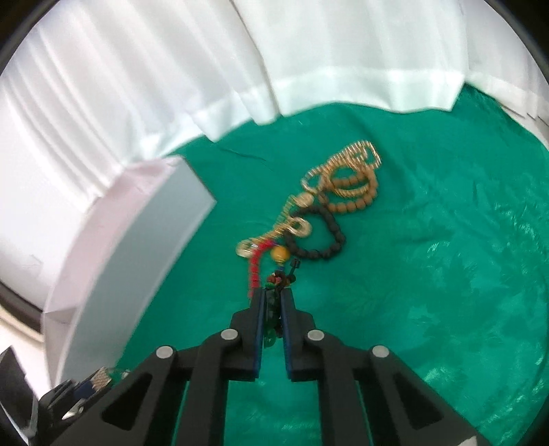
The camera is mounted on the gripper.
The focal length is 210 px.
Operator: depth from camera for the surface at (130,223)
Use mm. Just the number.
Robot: 211
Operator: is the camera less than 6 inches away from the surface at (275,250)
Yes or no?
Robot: No.
